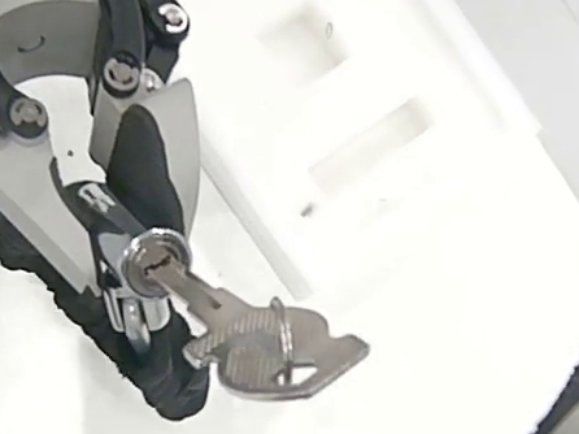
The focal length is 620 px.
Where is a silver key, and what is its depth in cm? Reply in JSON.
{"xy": [277, 351], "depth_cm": 11.8}
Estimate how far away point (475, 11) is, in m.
1.14
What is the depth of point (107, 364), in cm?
41.9
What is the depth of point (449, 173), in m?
0.41
